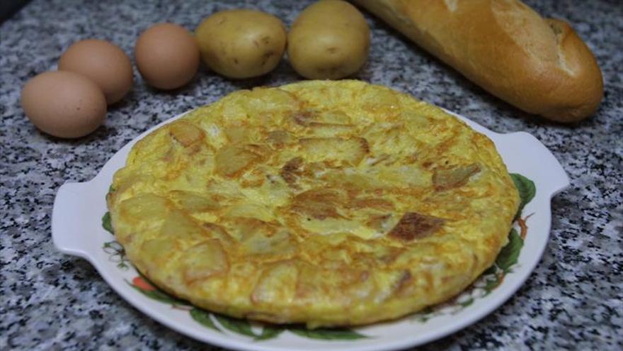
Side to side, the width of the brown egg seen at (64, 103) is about 44 mm.
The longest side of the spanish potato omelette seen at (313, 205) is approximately 228 mm.
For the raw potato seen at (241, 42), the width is 65 mm.
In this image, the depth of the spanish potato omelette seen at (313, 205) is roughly 643 mm.
